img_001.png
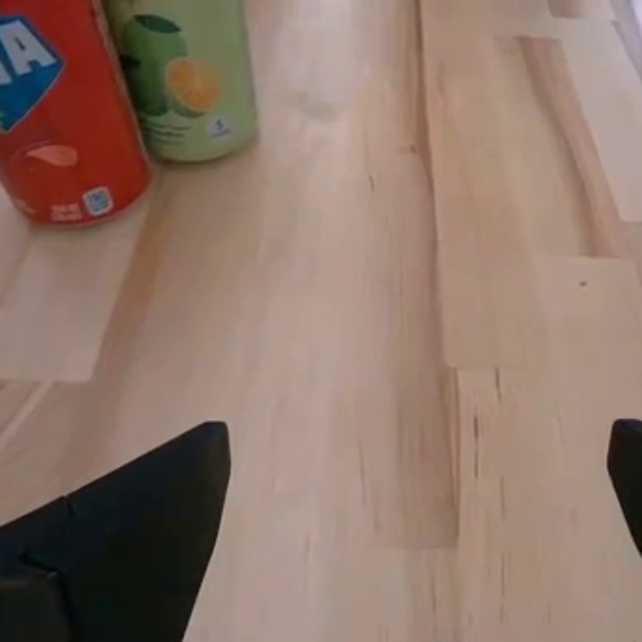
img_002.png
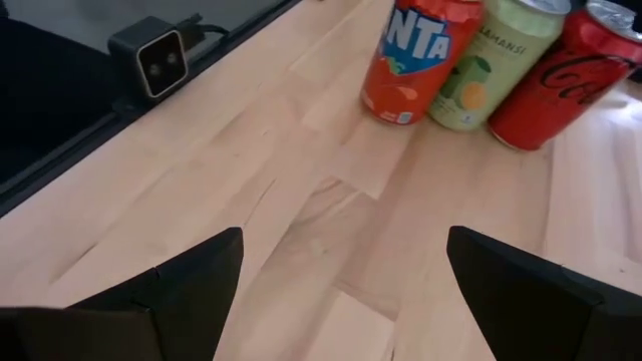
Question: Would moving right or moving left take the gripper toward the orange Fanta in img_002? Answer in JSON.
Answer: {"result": "right"}

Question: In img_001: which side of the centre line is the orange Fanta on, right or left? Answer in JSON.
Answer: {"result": "left"}

